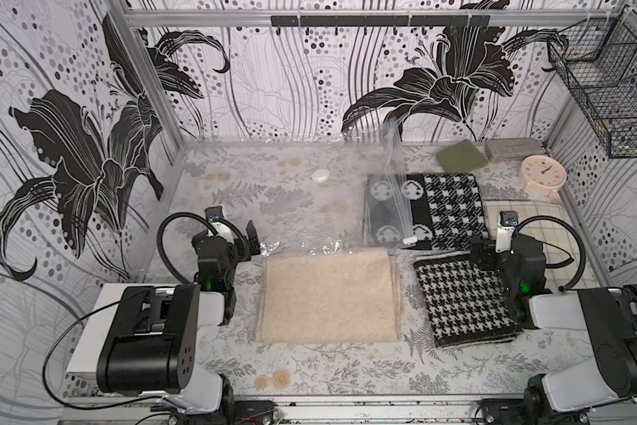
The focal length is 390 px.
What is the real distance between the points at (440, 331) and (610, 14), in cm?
83.9
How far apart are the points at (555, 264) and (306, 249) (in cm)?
53.7
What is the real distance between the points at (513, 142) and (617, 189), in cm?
31.0
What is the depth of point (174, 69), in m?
1.060
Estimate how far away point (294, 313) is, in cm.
85.2
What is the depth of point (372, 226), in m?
0.999
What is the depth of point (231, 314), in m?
0.726
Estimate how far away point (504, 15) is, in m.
0.942
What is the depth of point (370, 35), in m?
0.999
